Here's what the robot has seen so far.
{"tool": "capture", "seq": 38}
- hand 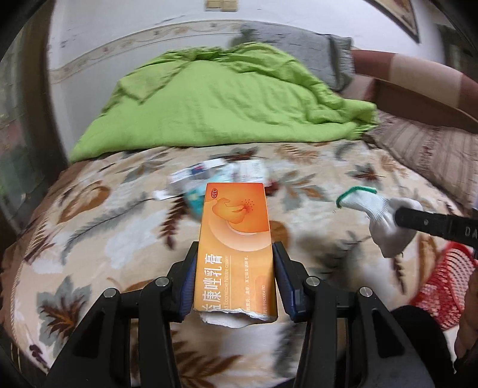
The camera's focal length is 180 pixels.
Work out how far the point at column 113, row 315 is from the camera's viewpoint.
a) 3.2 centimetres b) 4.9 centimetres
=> b
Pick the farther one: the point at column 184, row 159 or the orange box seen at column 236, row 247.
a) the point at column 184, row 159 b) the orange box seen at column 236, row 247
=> a
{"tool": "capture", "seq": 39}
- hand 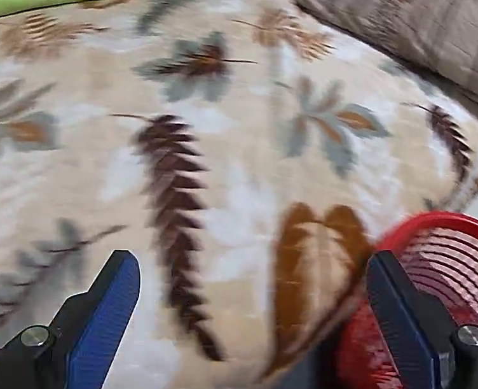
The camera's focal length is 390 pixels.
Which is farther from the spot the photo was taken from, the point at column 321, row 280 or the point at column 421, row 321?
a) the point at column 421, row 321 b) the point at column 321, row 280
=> b
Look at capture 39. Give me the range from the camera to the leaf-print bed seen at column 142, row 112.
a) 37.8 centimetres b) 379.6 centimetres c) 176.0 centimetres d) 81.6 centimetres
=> a
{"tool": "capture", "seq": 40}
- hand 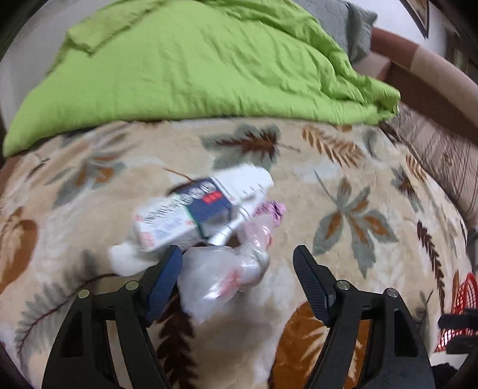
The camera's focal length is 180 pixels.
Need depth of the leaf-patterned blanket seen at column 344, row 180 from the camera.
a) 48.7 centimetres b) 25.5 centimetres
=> b
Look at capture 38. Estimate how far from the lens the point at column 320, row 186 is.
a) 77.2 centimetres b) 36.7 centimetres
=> b
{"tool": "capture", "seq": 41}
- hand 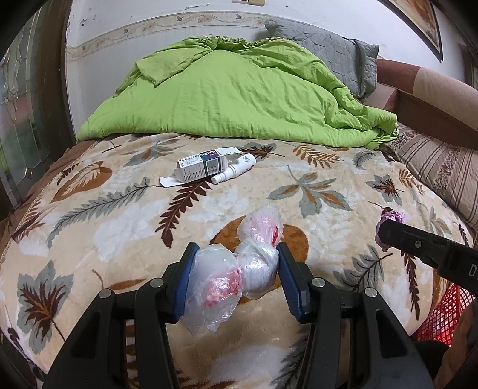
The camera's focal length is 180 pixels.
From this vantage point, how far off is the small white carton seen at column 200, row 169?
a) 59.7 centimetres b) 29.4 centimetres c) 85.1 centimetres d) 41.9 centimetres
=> b
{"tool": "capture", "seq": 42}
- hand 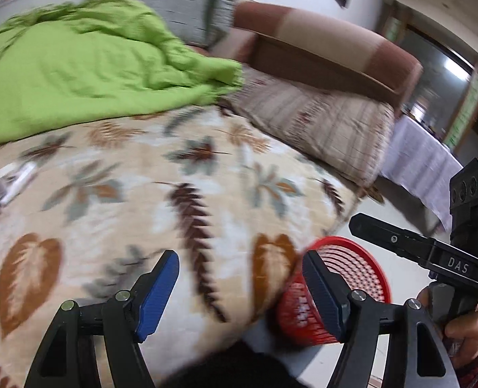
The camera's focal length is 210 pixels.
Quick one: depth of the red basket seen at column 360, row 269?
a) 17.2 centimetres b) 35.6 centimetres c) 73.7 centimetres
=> b
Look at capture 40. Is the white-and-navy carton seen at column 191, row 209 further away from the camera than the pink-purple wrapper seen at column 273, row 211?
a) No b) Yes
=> a
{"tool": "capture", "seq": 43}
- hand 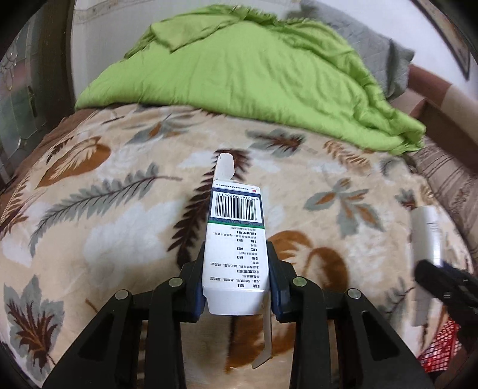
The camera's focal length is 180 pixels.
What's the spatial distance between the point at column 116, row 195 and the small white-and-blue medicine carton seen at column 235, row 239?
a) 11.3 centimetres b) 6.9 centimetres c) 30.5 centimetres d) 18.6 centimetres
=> d
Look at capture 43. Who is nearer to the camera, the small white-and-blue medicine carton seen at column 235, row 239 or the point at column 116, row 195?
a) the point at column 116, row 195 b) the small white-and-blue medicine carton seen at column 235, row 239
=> b
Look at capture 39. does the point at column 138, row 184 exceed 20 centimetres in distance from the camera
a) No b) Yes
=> b
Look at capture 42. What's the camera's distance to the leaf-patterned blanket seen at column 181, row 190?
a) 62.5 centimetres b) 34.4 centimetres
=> b
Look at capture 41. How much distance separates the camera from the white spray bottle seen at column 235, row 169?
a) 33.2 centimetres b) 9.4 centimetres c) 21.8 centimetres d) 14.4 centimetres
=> a
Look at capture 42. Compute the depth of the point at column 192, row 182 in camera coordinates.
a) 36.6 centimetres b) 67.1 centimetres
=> a
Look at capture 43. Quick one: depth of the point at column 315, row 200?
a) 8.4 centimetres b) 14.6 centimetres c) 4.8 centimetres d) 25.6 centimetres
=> d
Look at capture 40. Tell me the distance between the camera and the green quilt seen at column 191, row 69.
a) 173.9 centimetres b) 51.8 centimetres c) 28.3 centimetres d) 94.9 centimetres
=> c
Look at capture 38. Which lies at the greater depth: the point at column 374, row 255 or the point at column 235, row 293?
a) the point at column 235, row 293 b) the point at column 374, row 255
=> b
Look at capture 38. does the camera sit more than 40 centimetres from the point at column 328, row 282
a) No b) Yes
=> a
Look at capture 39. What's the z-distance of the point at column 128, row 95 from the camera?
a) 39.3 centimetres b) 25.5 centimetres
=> a
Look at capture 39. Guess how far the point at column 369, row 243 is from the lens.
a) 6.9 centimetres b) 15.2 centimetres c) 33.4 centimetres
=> c
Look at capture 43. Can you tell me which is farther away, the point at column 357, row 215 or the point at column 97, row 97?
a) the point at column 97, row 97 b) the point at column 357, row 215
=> a
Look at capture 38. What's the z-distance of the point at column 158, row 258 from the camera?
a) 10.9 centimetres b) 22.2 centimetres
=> b
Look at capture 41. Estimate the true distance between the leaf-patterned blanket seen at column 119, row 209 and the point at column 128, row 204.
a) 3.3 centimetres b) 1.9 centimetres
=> b
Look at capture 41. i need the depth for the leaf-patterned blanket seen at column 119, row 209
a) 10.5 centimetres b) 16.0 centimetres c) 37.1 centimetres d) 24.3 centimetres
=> d
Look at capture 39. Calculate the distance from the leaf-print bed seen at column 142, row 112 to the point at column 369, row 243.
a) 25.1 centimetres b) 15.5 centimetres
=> a
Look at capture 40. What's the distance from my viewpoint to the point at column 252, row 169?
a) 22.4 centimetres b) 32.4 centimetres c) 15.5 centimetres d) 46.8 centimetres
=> c
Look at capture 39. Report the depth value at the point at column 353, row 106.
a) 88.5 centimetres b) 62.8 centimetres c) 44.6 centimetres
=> c
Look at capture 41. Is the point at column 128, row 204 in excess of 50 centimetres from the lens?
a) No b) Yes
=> a
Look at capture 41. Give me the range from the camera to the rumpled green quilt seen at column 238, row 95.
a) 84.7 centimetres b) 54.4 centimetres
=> b
